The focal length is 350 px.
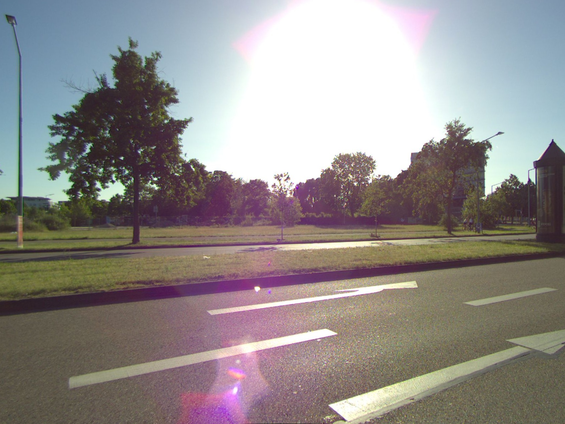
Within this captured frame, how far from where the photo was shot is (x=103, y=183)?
840 inches

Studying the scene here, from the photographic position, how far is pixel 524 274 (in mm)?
8842

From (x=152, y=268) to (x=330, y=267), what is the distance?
164 inches

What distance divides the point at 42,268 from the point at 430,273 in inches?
362

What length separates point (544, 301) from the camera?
239 inches

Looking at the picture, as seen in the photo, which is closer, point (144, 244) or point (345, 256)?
point (345, 256)

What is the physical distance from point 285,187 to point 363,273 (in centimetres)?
1662

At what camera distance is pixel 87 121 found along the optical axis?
19935 mm

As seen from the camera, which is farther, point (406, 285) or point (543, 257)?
point (543, 257)

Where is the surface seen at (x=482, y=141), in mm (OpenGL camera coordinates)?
(20029, 6788, -34655)

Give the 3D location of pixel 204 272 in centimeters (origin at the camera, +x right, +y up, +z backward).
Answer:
(-162, -121, -723)

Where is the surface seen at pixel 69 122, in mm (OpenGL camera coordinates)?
(-11870, 4813, -19567)

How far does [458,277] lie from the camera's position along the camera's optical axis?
27.5 feet

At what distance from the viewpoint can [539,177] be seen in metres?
18.7

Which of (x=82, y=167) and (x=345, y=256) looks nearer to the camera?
(x=345, y=256)

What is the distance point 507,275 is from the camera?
8838 mm

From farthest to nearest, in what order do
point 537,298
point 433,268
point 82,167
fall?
point 82,167
point 433,268
point 537,298

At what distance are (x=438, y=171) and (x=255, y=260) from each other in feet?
103

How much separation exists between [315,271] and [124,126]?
48.5ft

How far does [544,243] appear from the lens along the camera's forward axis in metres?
15.2

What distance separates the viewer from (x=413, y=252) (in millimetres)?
11159

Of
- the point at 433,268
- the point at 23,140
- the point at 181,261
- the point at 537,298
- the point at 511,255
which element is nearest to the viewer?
the point at 537,298

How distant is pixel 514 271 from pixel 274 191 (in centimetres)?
1790
